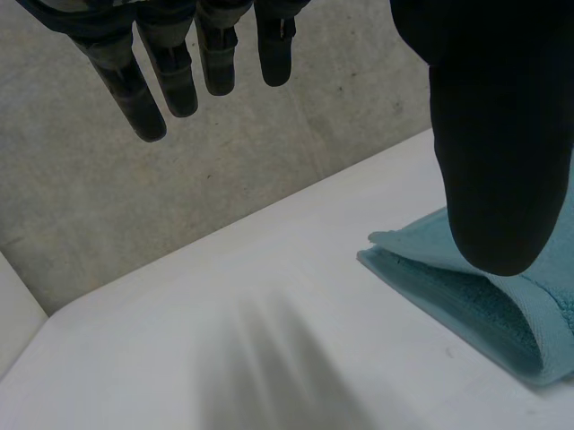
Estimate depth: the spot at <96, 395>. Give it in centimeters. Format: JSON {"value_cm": 31.8}
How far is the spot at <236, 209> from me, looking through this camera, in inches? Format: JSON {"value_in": 26.8}
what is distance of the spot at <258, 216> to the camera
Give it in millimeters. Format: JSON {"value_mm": 655}
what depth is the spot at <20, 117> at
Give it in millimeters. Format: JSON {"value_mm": 552}
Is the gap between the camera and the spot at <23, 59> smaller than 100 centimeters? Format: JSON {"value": true}
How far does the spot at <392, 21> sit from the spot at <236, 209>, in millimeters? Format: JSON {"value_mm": 487}
